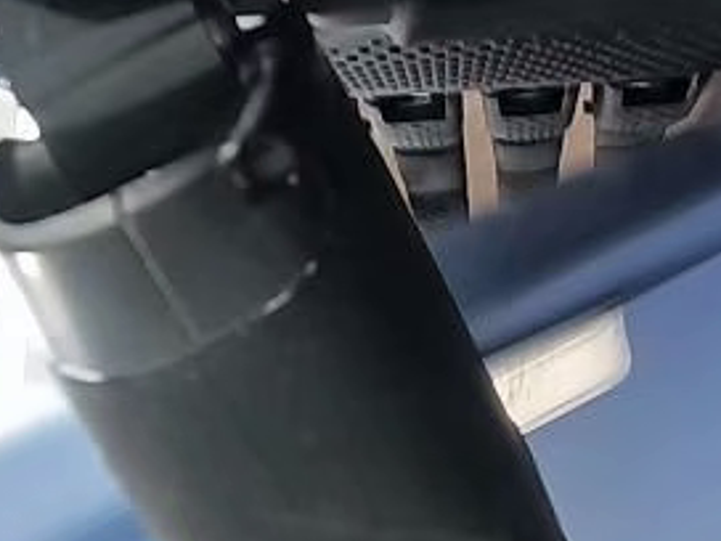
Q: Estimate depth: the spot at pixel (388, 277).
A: 0.062 metres, roughly.
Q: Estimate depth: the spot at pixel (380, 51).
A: 0.069 metres, roughly.
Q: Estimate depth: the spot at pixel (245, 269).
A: 0.058 metres, roughly.
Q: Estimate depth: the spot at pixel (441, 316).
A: 0.066 metres, roughly.
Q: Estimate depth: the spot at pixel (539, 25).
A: 0.062 metres, roughly.
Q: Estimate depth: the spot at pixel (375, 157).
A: 0.062 metres, roughly.
